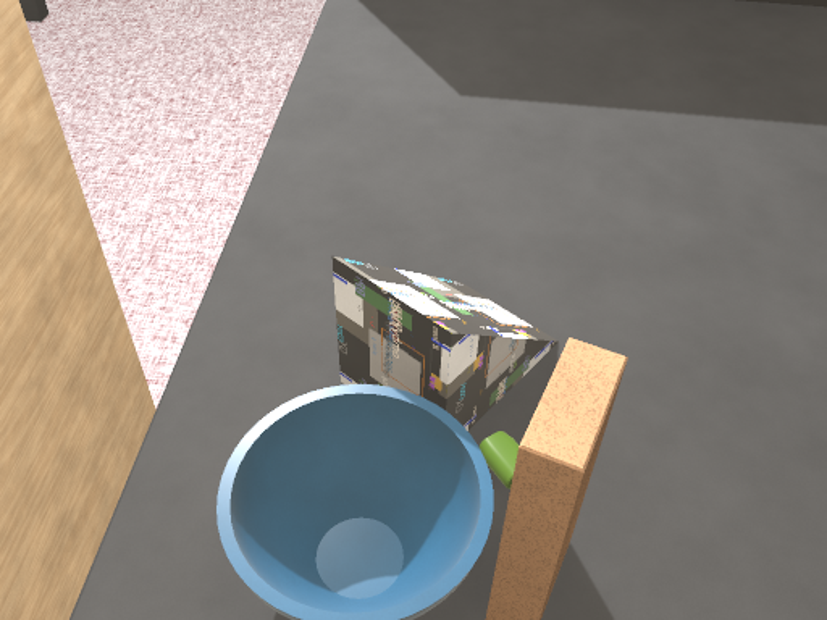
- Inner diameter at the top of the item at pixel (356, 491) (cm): 9.4 cm
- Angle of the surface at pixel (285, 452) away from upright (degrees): 24 degrees
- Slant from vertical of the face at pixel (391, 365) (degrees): 0 degrees
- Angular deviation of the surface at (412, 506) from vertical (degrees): 37 degrees
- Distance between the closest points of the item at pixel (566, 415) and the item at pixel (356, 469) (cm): 0.6 cm
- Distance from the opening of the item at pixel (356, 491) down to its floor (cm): 5.1 cm
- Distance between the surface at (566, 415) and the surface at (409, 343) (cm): 11.3 cm
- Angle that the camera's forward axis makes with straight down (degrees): 44 degrees
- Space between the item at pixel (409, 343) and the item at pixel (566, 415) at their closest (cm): 5.1 cm
